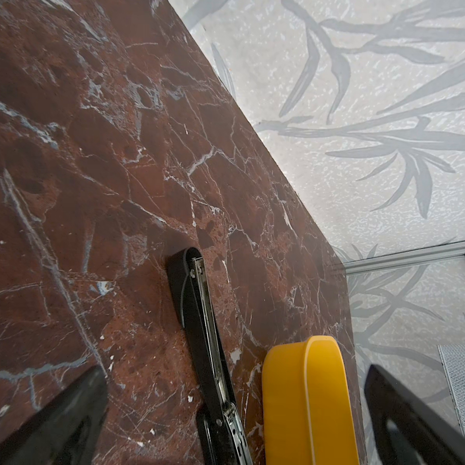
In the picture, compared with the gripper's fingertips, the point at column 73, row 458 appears lower.
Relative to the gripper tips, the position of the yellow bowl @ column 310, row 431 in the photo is lower.
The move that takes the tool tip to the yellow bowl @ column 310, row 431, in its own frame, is 7.8 centimetres to the right, 20.3 centimetres down and 9.0 centimetres forward.
